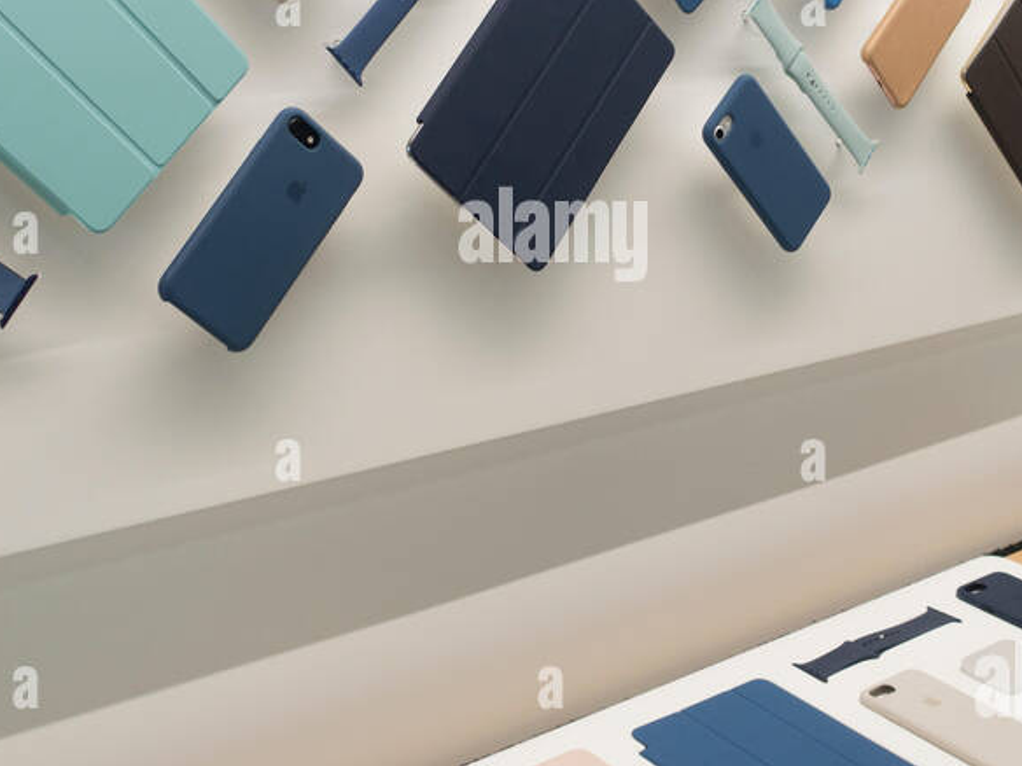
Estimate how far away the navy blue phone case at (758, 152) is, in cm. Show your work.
Edge pixels: (721, 98), (813, 228)
True size ≈ 14.1 cm
Apparent size = sqrt((813 - 721)^2 + (228 - 98)^2) = 159 px
Focal length ≈ 1390 px
Depth = focal length * true size / apparent size = 1390 * 14.1 / 159 = 123.3 cm
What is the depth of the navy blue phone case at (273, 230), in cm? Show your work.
Edge pixels: (330, 134), (194, 323)
True size ≈ 16.2 cm
Apparent size = sqrt((330 - 194)^2 + (323 - 134)^2) = 233 px
Depth = focal length * true size / apparent size = 1390 * 16.2 / 233 = 96.6 cm
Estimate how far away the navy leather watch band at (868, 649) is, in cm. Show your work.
Edge pixels: (806, 674), (946, 612)
True size ≈ 14.2 cm
Apparent size = sqrt((946 - 806)^2 + (674 - 612)^2) = 153 px
Depth = focal length * true size / apparent size = 1390 * 14.2 / 153 = 129.0 cm
